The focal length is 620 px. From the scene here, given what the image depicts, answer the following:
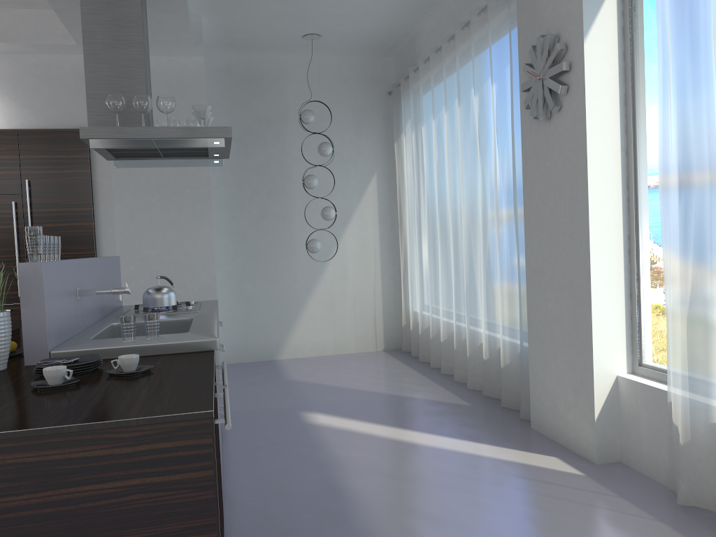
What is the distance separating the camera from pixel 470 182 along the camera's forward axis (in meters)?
5.20

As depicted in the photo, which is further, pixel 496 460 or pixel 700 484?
pixel 496 460

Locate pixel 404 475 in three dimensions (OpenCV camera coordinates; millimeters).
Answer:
(262, 1165, 3495)

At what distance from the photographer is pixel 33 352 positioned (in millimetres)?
2696

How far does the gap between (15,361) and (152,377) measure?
93 cm

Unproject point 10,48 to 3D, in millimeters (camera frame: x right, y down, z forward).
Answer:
(-3119, -1976, 5571)

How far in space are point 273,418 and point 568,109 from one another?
3026 mm

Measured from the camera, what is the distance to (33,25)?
5466 mm

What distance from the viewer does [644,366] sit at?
11.4ft

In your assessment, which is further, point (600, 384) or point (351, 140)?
point (351, 140)

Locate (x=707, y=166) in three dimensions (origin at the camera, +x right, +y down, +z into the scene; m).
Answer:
(1.54, -0.45, 2.73)

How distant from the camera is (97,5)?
159 inches

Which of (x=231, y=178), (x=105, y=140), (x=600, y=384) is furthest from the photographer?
(x=231, y=178)

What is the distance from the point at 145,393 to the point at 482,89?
12.3ft

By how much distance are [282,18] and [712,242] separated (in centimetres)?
457

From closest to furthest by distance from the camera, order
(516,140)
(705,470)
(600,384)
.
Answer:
(705,470)
(600,384)
(516,140)

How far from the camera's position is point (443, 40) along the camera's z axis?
5.53 meters

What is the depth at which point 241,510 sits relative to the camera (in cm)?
312

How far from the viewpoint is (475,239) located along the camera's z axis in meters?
5.20

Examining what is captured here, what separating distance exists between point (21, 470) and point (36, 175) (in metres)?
4.73

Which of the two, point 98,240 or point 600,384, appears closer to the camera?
point 600,384

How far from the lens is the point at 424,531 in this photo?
282 cm

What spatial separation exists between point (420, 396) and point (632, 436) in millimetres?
2069
